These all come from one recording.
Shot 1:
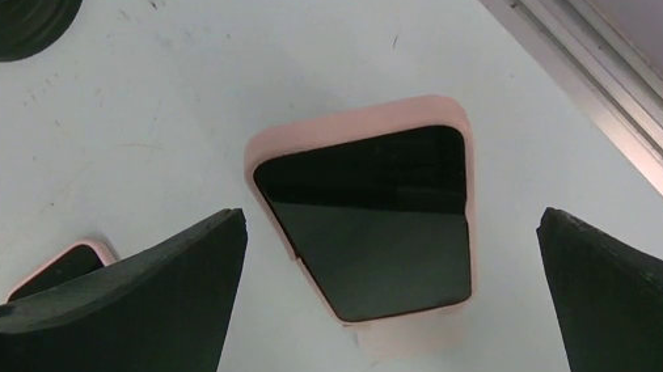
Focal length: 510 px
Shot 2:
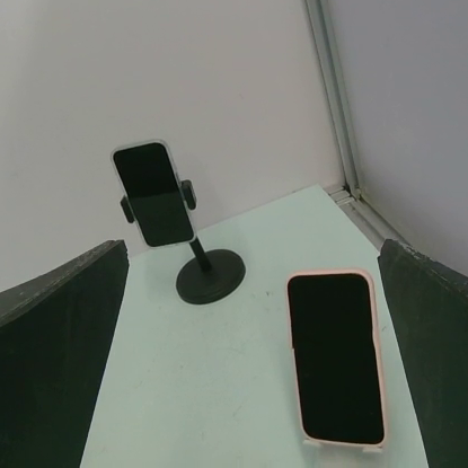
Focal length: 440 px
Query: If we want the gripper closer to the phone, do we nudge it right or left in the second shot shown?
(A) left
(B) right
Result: (B)
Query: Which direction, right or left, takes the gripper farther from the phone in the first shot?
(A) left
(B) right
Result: (B)
